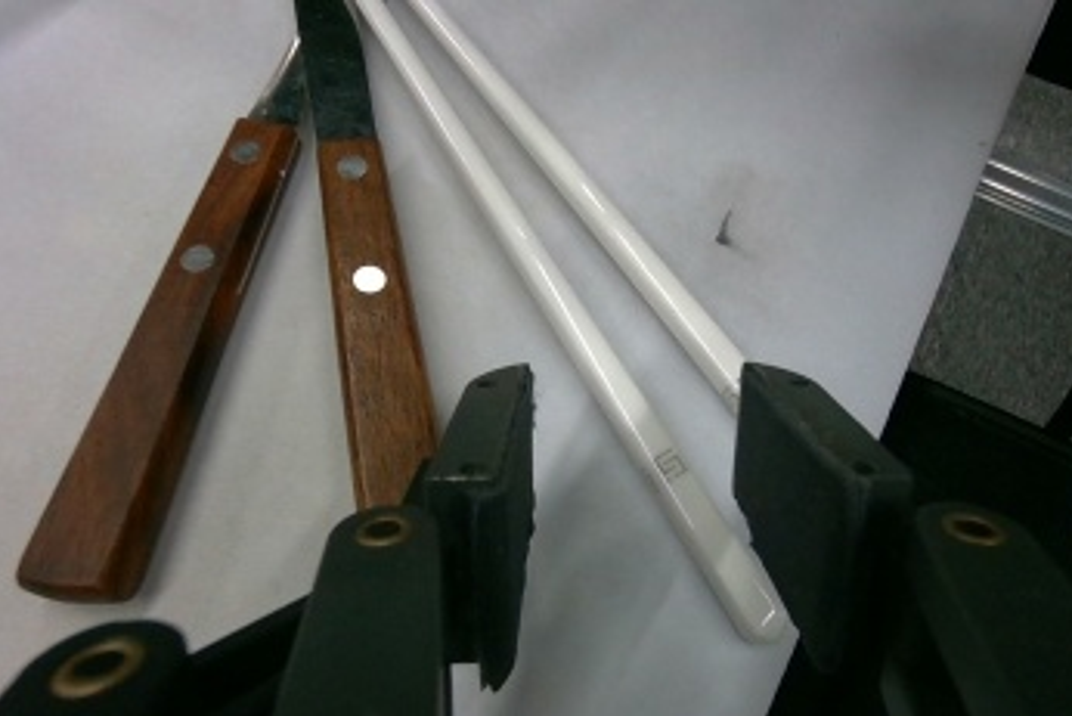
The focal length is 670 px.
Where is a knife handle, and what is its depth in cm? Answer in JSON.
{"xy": [100, 522], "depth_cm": 10.7}
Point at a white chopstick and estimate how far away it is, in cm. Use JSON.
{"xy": [735, 574], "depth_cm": 11.2}
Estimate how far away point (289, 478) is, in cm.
12.1
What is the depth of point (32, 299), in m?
0.133
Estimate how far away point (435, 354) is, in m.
0.132
